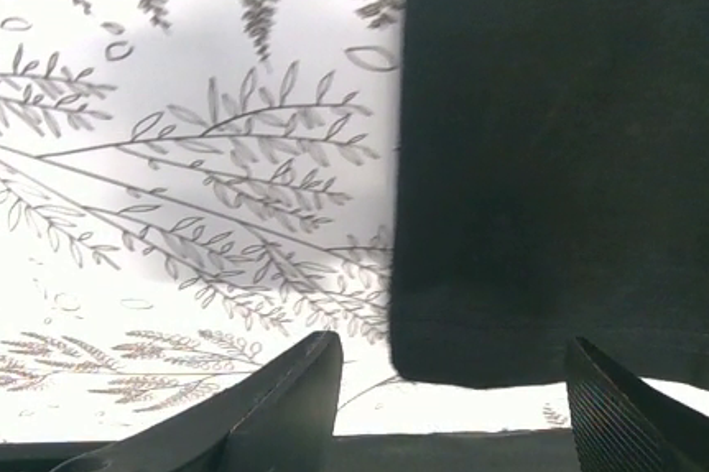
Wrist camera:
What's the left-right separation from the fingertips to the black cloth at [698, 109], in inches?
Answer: 2.1 inches to the right
